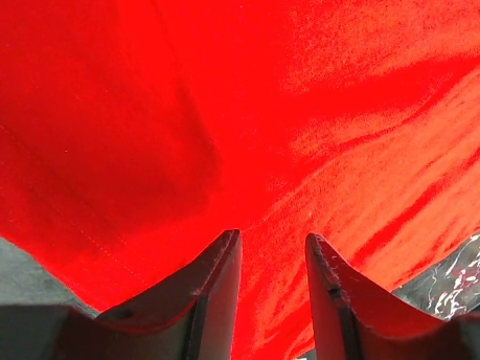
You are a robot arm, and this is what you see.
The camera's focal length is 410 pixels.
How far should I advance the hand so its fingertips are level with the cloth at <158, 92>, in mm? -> 19 millimetres
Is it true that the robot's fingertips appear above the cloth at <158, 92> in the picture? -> No
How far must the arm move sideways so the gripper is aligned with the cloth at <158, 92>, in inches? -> Left by 1.3 inches
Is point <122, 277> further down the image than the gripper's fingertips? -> Yes
